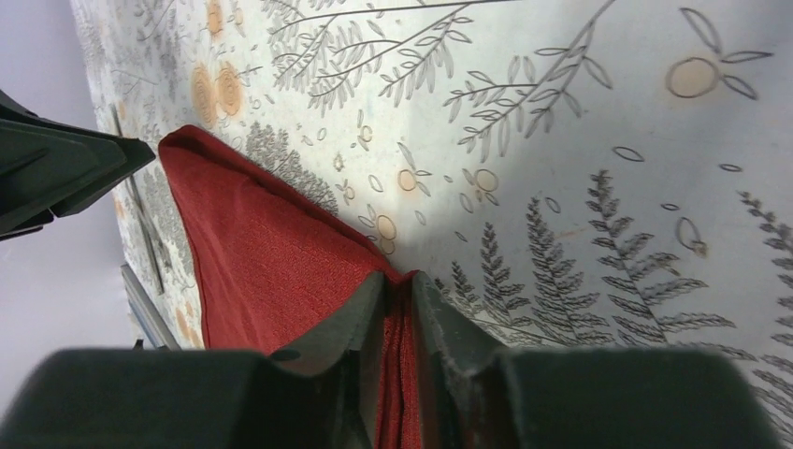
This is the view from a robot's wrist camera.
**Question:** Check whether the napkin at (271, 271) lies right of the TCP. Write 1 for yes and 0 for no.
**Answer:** 0

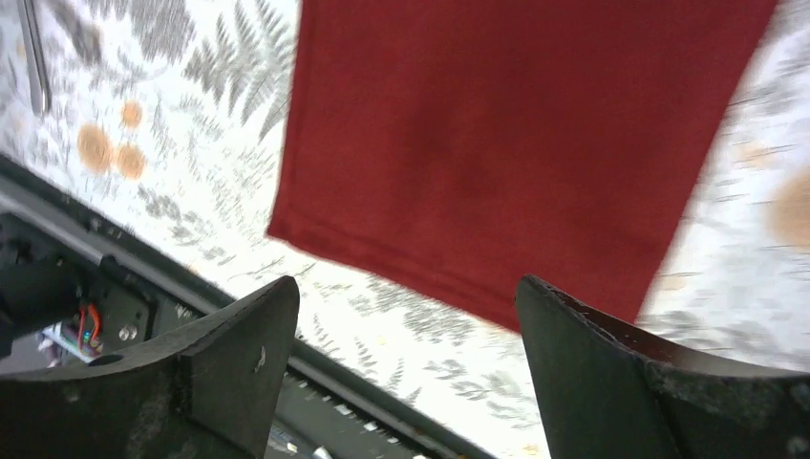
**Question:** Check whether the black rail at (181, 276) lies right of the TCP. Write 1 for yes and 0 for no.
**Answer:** 0

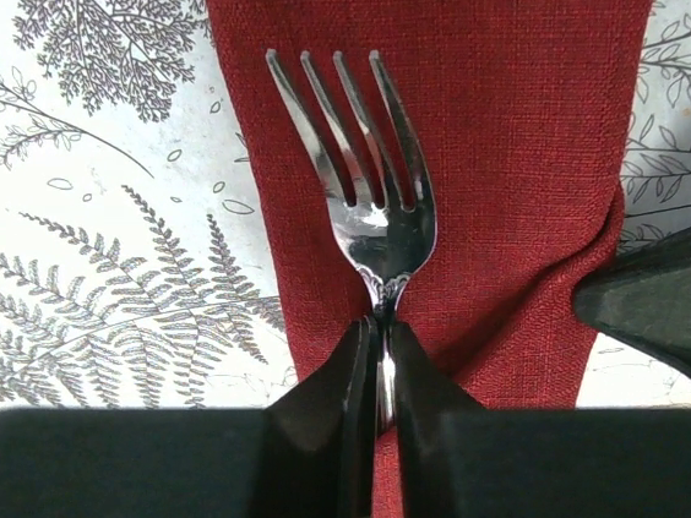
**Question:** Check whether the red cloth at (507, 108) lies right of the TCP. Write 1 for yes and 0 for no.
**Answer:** 1

